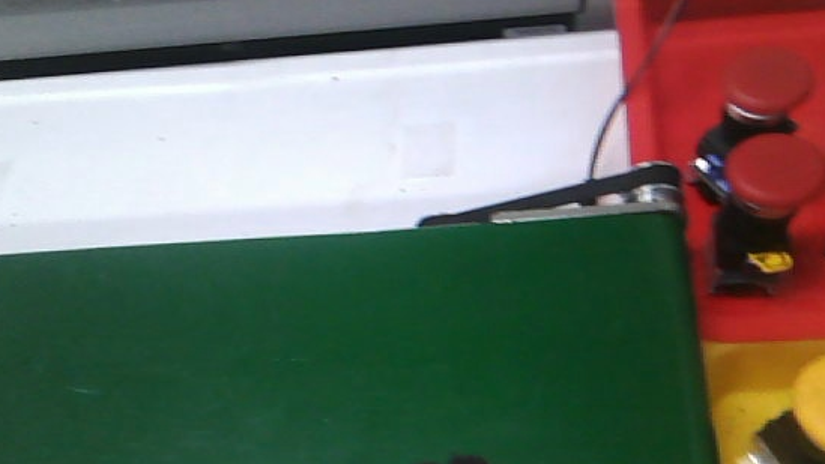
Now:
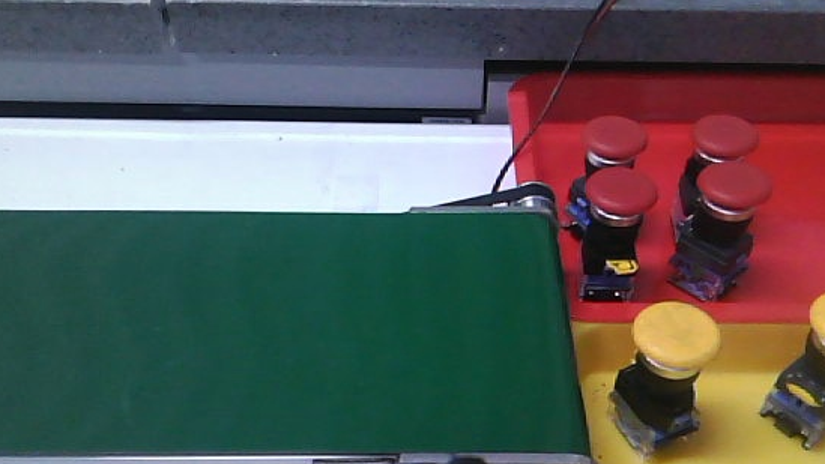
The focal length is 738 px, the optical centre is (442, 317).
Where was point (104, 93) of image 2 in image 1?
[134, 40]
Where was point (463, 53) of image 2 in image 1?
out of view
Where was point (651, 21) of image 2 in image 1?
out of view
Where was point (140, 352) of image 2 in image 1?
[193, 442]
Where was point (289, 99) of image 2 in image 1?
[342, 25]
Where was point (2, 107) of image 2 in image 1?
[30, 65]
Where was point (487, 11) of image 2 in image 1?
out of view
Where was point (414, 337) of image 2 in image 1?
[507, 411]
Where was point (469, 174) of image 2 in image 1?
[566, 114]
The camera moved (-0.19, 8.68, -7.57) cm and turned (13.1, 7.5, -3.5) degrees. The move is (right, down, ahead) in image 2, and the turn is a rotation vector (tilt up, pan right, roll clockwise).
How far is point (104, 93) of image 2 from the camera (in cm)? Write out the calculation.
Same point in image 1: (134, 40)
Lens distortion: small
Corrected for the turn = (134, 40) rotated by (-13.1, -7.5, 3.5) degrees = (50, 188)
Parallax in y = 188 − 93 = 95 px
Pixels from centre = 188 − 317 = -129 px
Depth = (focal length × move down − pixels from centre × move ahead) / parallax = (738 × 8.68 − (-129) × (-7.57)) / 95 = (6405.84 − 976.53) / 95 = 5429.31 / 95 = 57.2 cm
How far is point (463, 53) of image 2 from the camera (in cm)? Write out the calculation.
Same point in image 1: out of view, so can't triangulate
Depth by eye ≈ 52.6 cm
